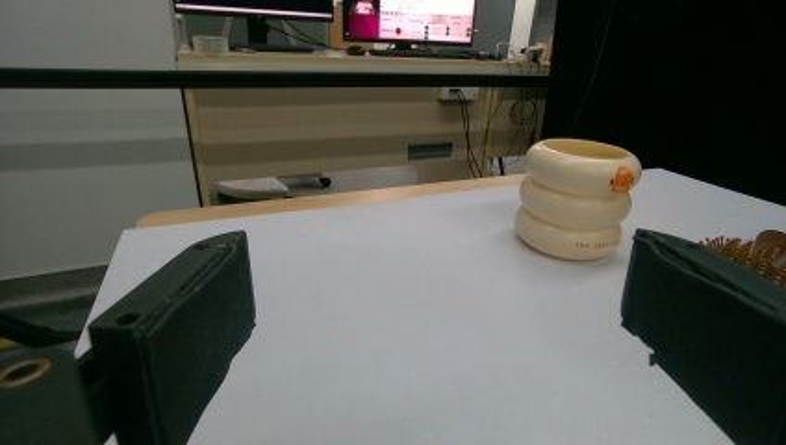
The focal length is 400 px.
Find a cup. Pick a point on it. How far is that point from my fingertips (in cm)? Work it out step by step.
Where the fingertips would meet: at (428, 249), depth ≈ 11.4 cm
Cup: at (583, 177), depth ≈ 34.6 cm
Forward = object depth - fingertip depth = 34.6 - 11.4 = 23.2 cm
Right of the fingertips ≈ 15.4 cm
Down from the fingertips ≈ -4.7 cm
Distance = √(forward² + right² + down²) = √(23.2² + 15.4² + (-4.7)²) = 28.2 cm
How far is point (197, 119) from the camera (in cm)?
131.2
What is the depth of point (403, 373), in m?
0.243
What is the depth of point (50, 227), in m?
1.244
